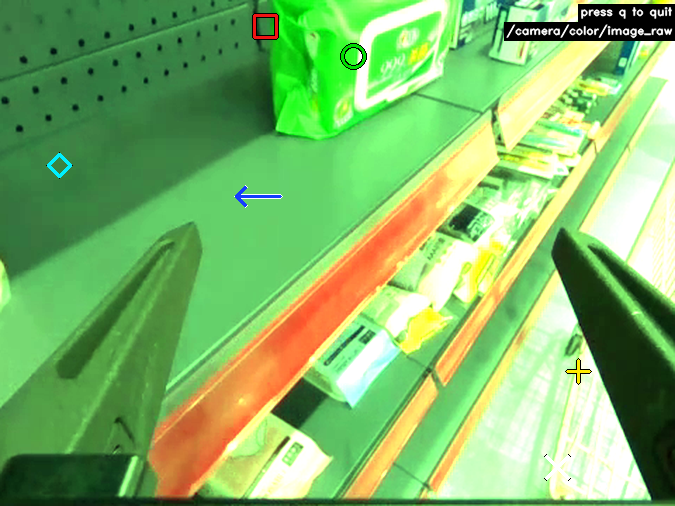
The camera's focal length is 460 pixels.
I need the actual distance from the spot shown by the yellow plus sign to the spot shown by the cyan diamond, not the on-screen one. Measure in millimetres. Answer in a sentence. As the crow flies, the spot shown by the yellow plus sign to the spot shown by the cyan diamond is 1184 mm.
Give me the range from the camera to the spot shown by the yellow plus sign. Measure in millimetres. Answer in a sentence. From where the picture was taken, the spot shown by the yellow plus sign is about 1144 mm away.
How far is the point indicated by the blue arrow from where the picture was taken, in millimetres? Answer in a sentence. The image puts the point indicated by the blue arrow at a depth of 344 mm.
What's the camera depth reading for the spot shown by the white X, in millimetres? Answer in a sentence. The spot shown by the white X sits 1014 mm from the camera.
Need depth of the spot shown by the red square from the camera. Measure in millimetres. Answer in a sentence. Looking through the camera, the spot shown by the red square is about 571 mm away.
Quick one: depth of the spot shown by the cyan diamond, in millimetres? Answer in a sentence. The spot shown by the cyan diamond is at a depth of 387 mm.
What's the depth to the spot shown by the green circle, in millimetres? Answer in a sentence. The distance from the camera to the spot shown by the green circle is 359 mm.
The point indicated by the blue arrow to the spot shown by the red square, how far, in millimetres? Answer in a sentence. The straight-line distance between the point indicated by the blue arrow and the spot shown by the red square is 327 mm.
